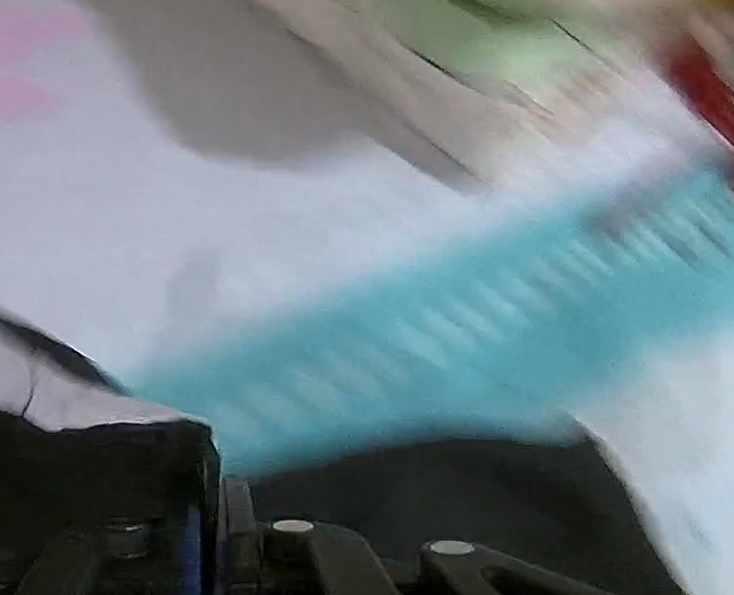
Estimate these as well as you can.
* **farther from lens, the point at 711,208 or the point at 259,230:** point at 711,208
* **est. distance the point at 259,230 to the point at 711,208 (mm):** 305
* **the point at 348,407 distance from lens (mm):** 292
* **more distant: the point at 278,272 or the point at 609,544:** point at 278,272
* **the point at 533,423 depth from viewpoint (mm):** 314
* **camera depth of the point at 181,322 (mm):** 304
* **distance from the point at 278,272 to the point at 609,544 (mm):** 186
